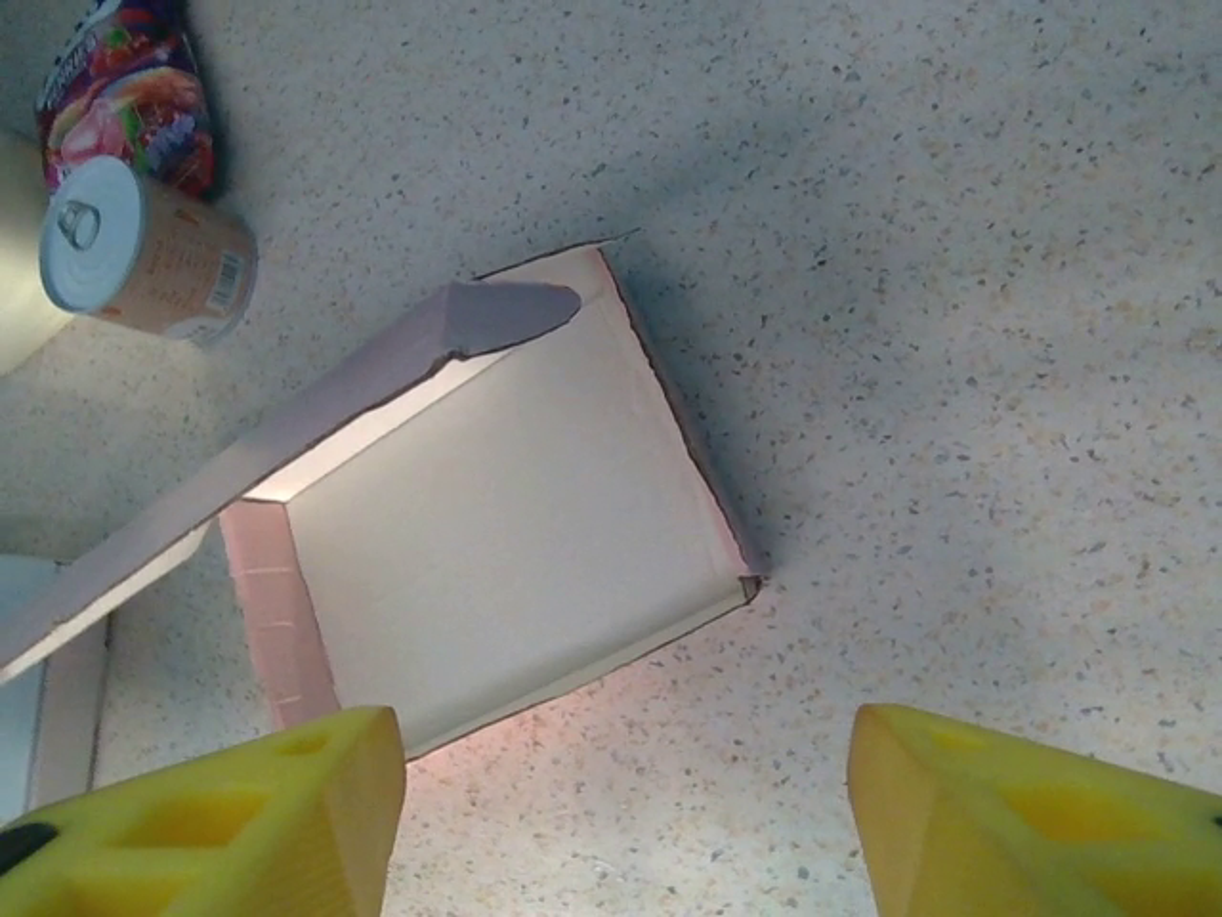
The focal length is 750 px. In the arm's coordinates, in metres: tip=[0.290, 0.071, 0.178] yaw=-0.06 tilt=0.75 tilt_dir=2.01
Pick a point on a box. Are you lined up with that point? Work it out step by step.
Box: at (482, 516)
Spot straight below the gripper: (832, 655)
Gap right in the picture ≈ -0.136 m
Gap up in the picture ≈ 0.052 m
Picture right, in the arm's axes = (cos(yaw), sin(yaw)) = (cos(-0.06), sin(-0.06)) = (0.998, -0.060)
Picture up, in the arm's axes = (-sin(yaw), cos(yaw)) = (0.060, 0.998)
Move = gap right * picture right + gap up * picture up = -0.136 * (0.998, -0.060) + 0.052 * (0.060, 0.998) = (-0.133, 0.060) m
Target = tip + move = (0.290, 0.071) + (-0.133, 0.060) = (0.157, 0.131) m
Distance to move = sqrt((-0.133)^2 + 0.060^2) = 0.146 m
Lined up (within 0.02 m)? 0.146 >= 0.02, so no
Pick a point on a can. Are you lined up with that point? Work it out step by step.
Can: at (138, 256)
Spot straight below the gripper: (832, 655)
Gap right in the picture ≈ -0.283 m
Gap up in the picture ≈ 0.169 m
Picture right, in the arm's axes = (cos(yaw), sin(yaw)) = (cos(-0.06), sin(-0.06)) = (0.998, -0.060)
Picture up, in the arm's axes = (-sin(yaw), cos(yaw)) = (0.060, 0.998)
Move = gap right * picture right + gap up * picture up = -0.283 * (0.998, -0.060) + 0.169 * (0.060, 0.998) = (-0.272, 0.186) m
Target = tip + move = (0.290, 0.071) + (-0.272, 0.186) = (0.018, 0.257) m
Distance to move = sqrt((-0.272)^2 + 0.186^2) = 0.330 m
Lined up (within 0.02 m)? 0.330 >= 0.02, so no
